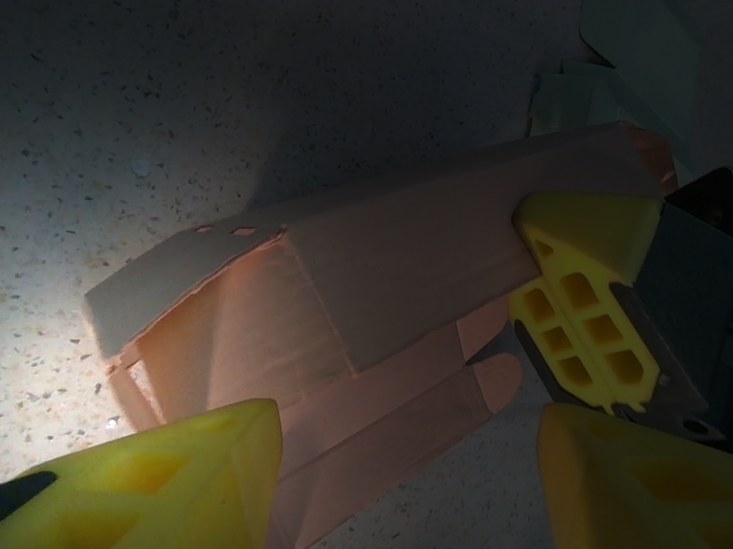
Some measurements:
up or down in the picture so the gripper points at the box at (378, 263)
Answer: up
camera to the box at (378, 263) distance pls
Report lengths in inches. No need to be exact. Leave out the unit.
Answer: 5
